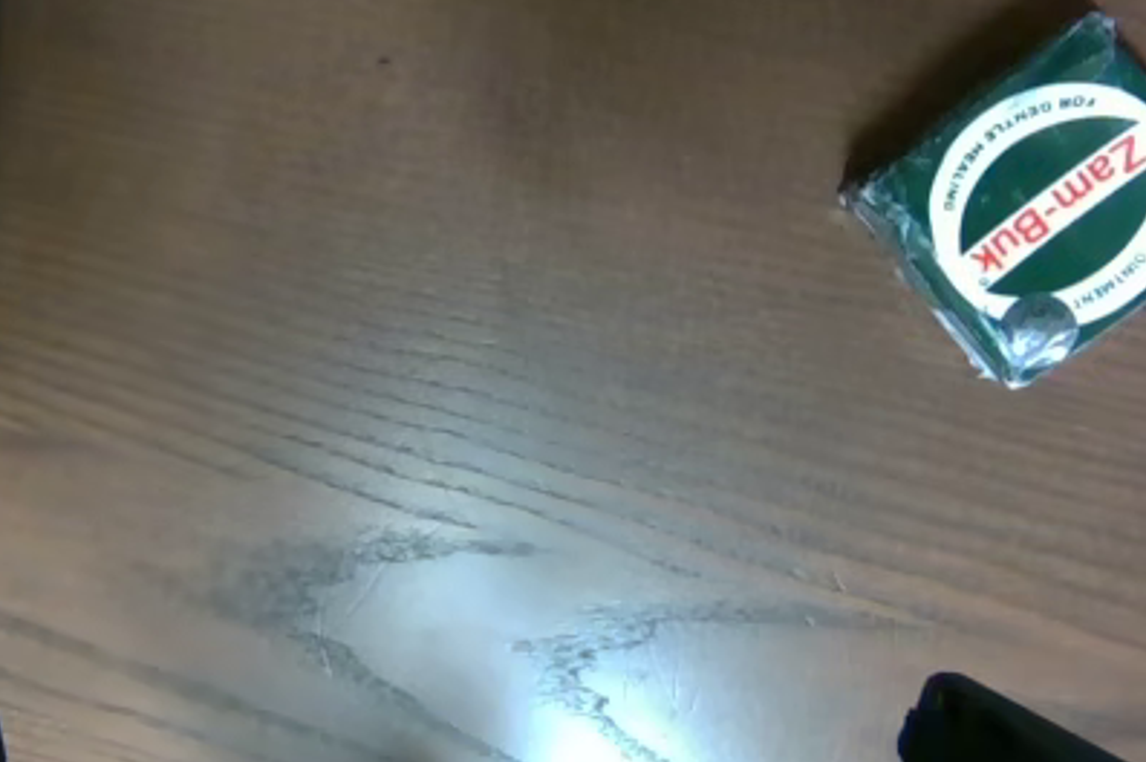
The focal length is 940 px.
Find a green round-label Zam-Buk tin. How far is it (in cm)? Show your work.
Location: (1060, 200)
Edges: (978, 103), (1130, 314)
Apparent span = √((1130 - 978)² + (314 - 103)²) = 260 px
Physical span ≈ 6.1 cm
Depth = focal length · physical span / apparent span = 940 · 6.1 / 260 = 22.1 cm
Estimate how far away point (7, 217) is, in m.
0.29
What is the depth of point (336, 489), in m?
0.28
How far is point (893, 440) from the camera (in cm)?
25.3
